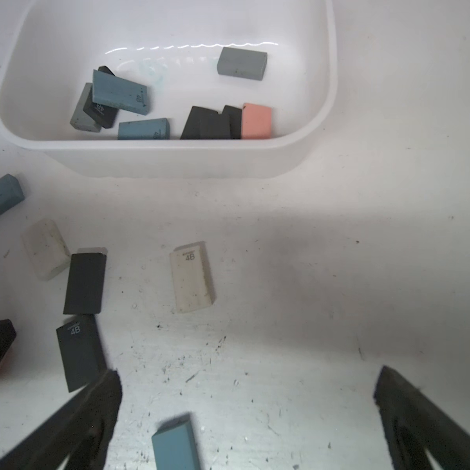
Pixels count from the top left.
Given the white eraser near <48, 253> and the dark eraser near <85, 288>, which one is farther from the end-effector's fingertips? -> white eraser
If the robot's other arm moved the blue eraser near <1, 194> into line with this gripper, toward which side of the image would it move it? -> right
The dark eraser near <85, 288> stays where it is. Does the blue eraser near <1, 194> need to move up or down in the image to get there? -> down
